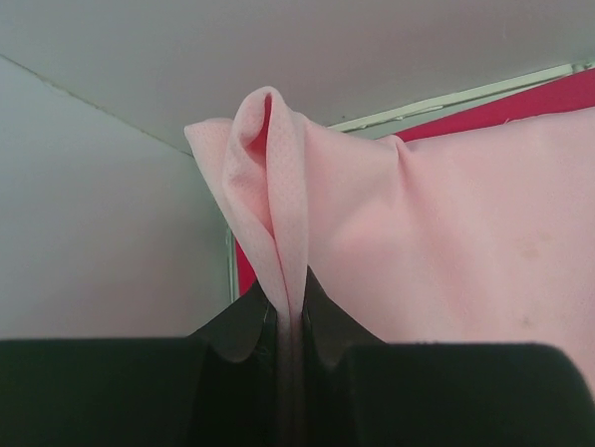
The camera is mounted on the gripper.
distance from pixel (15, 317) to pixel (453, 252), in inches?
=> 8.0 inches
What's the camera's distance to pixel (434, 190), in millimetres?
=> 190 millimetres
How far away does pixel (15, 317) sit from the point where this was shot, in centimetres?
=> 17.3 centimetres
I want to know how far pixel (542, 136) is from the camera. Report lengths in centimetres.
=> 18.3 centimetres
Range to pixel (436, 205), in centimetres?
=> 18.8 centimetres
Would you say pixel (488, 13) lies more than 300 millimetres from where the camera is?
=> No
